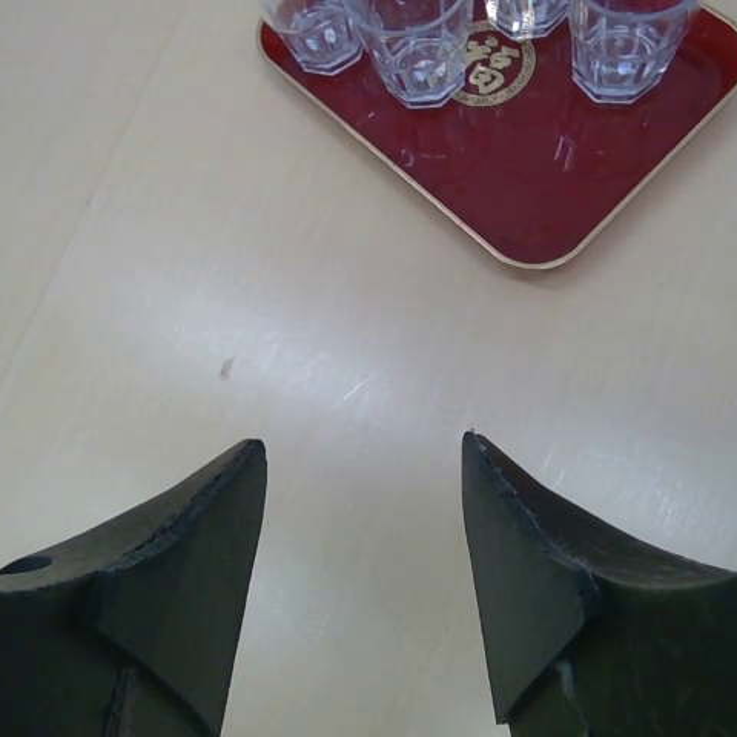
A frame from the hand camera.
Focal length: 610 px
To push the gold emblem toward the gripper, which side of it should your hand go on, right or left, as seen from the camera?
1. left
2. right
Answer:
2
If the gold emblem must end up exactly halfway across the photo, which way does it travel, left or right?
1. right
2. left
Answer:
2
